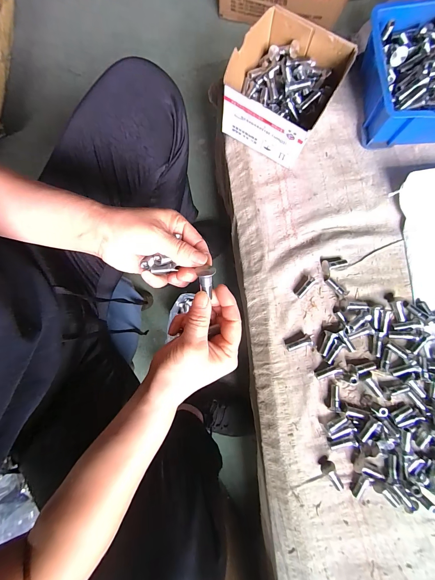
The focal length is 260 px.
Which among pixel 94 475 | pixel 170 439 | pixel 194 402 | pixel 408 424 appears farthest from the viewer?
pixel 194 402

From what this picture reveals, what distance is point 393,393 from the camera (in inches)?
14.12

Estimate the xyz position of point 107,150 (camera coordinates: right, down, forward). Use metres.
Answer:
(-0.149, -0.188, 0.348)

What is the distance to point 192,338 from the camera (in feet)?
0.764

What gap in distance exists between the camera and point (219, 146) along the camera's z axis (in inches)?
24.31

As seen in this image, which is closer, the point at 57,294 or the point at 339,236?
the point at 57,294

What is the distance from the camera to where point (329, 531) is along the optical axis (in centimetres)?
34.7

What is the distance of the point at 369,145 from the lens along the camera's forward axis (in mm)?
414

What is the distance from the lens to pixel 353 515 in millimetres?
353

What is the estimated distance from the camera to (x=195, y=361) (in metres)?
0.232

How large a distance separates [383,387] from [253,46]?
0.526 m

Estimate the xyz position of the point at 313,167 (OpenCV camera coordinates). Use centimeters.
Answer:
(15.5, -19.7, 41.4)

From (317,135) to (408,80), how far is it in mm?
125

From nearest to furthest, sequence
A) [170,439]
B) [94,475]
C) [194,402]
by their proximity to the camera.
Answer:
[94,475], [170,439], [194,402]

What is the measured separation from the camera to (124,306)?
516mm

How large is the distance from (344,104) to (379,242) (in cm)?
24.3

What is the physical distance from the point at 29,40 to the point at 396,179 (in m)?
1.120

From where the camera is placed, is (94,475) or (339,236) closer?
(94,475)

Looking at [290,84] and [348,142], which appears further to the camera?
[348,142]

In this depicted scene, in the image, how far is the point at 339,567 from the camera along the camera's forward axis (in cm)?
34.3

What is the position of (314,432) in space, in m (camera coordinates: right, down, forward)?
(0.136, 0.201, 0.363)

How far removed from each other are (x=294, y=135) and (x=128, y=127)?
220 mm

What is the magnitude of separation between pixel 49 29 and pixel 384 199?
3.696ft
